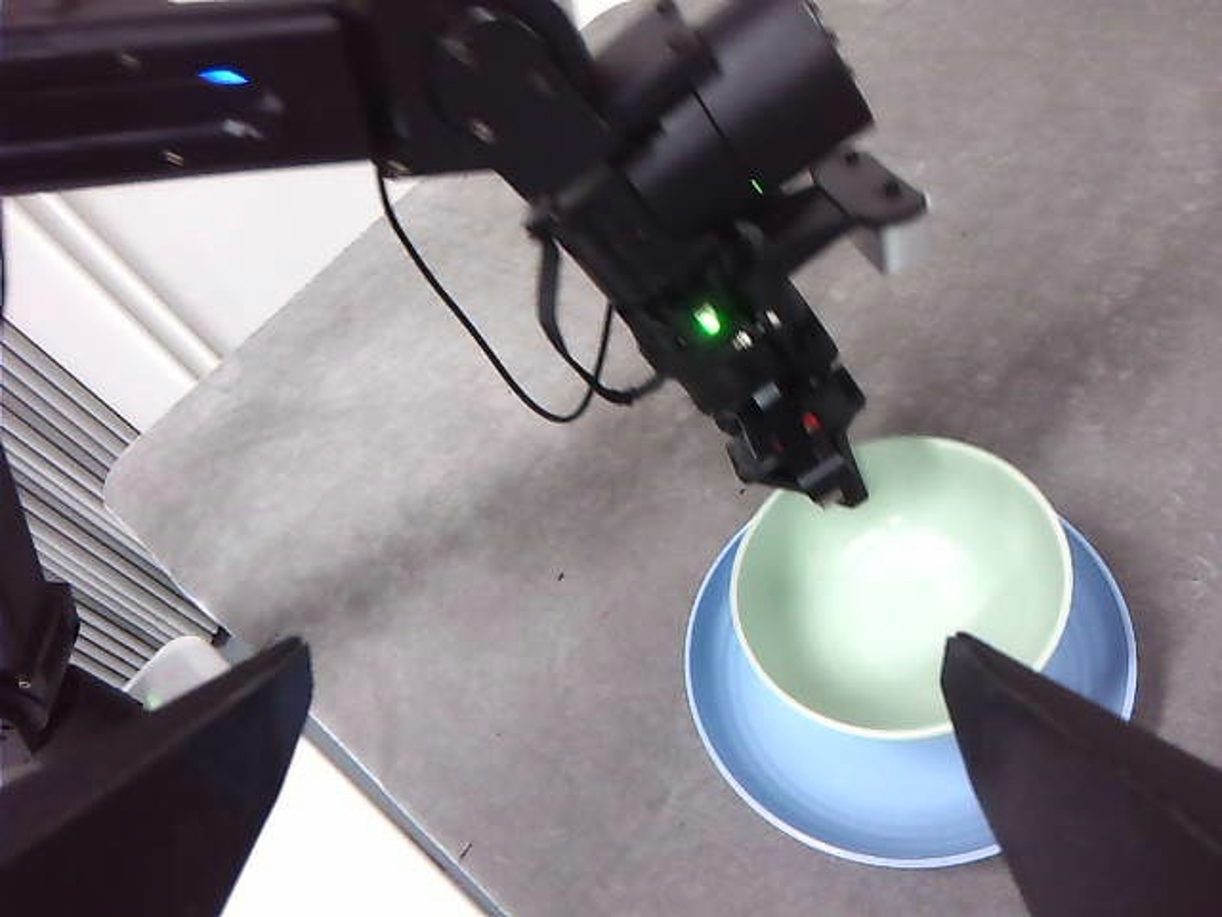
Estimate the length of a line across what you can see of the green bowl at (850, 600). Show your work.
True size ≈ 14.0 cm
Opposite edges: (765, 679), (1038, 491)
Size in the image = √((1038 − 765)² + (679 − 491)²) = 331 px
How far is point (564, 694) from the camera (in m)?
0.470
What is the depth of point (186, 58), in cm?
23.9
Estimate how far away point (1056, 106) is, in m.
0.622
